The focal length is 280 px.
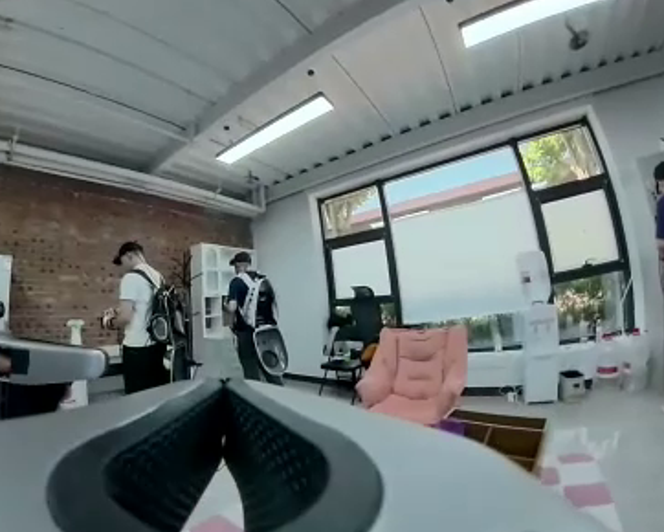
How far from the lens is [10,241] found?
130.3 cm

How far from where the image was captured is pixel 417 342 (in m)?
2.199

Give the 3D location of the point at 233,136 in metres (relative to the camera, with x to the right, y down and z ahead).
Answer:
(-0.986, -1.409, 2.651)

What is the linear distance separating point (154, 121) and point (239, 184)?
6.297 feet

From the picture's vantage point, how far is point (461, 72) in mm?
2276

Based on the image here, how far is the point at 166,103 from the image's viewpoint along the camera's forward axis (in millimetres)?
1876

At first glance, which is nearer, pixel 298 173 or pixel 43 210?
pixel 43 210

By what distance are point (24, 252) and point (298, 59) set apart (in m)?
2.854

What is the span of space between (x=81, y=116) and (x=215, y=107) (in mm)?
1273

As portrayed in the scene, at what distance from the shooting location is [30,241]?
4.848 feet

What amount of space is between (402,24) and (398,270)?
265.3 cm

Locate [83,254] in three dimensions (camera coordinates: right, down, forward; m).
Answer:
(-2.386, -0.080, 1.960)

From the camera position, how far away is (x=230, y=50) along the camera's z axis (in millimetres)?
1569

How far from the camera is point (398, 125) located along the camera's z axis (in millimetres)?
3083

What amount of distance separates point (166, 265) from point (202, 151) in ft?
4.810

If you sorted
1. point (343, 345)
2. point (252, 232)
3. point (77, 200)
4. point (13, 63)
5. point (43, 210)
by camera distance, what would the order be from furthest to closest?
point (252, 232), point (343, 345), point (77, 200), point (43, 210), point (13, 63)

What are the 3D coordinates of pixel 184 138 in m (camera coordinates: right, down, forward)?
(-1.312, -1.214, 2.150)

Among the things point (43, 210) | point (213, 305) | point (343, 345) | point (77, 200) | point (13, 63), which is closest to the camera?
point (13, 63)

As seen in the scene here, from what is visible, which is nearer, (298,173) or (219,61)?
(219,61)

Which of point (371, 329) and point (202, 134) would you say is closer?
point (202, 134)

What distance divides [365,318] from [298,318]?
127.3 cm

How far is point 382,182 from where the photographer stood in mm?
3775

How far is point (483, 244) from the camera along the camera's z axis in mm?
3227
